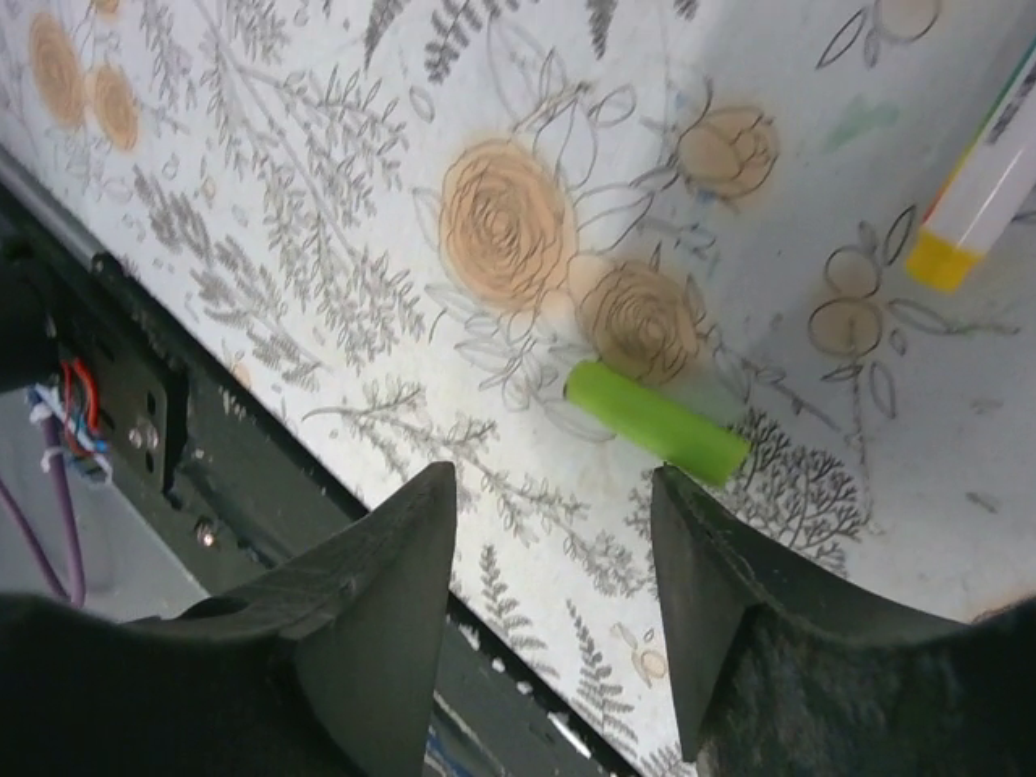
### Edge to edge, how wide is the lime green cap @ (704, 449)?
0.011 metres

### What would the lime green cap @ (704, 449) measure tip to tip?
A) 0.041 metres
B) 0.022 metres
A

